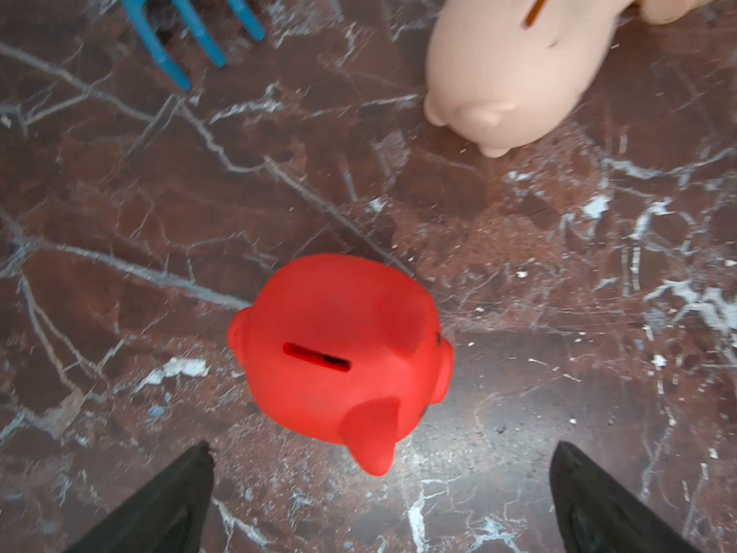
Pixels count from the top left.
Input: How far should I advance the hand so its fingertips are level with the red piggy bank at (x=345, y=354)? (in m) Round it.
Output: Still 0.06 m.
Input: How far would the fingers have to move in a straight line to touch the peach piggy bank at (x=527, y=24)? (in m) Round it.
Output: Approximately 0.19 m.
Input: So is the red piggy bank at (x=345, y=354) left of the fingers, or right of them?
Output: Hmm, left.
